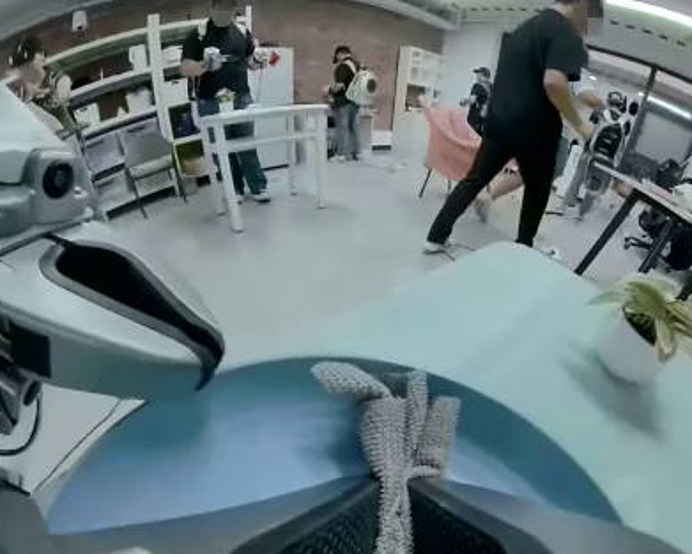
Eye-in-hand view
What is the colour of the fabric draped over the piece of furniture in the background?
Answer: The draped fabric is pink.
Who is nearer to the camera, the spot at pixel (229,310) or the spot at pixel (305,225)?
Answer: Looks like the spot at pixel (229,310).
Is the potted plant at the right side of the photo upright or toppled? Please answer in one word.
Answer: Upright
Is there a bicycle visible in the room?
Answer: No, there is no bicycle visible in the room.
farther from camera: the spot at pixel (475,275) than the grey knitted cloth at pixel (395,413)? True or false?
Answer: True.
